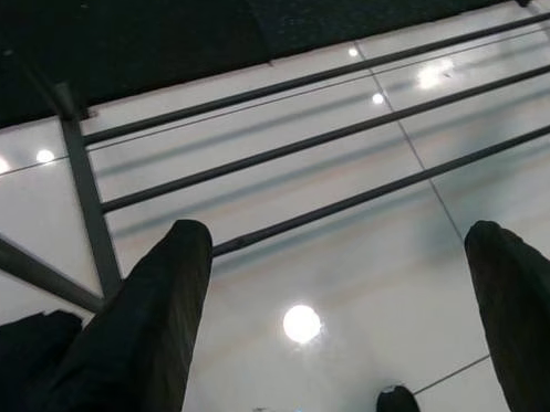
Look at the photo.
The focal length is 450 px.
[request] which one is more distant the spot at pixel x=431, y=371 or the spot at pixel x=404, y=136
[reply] Farther: the spot at pixel x=404, y=136
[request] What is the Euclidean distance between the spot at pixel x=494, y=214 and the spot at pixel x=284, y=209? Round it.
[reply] I get 0.35 metres.
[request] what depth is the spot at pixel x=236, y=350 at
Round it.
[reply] Depth: 0.62 metres.
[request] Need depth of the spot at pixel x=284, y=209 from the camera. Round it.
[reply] Somewhere near 0.69 metres.
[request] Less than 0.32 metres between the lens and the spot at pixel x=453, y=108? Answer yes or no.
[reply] no
